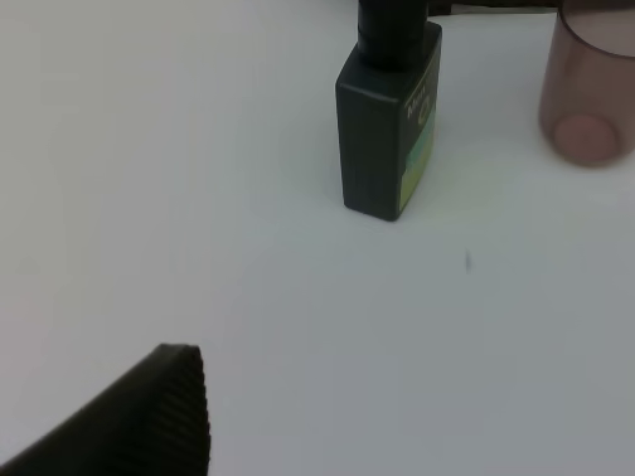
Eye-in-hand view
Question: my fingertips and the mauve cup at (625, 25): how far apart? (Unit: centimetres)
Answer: about 33.4cm

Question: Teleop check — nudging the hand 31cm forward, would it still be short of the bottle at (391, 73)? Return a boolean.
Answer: false

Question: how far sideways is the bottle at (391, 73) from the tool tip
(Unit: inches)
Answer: left: 0.4in

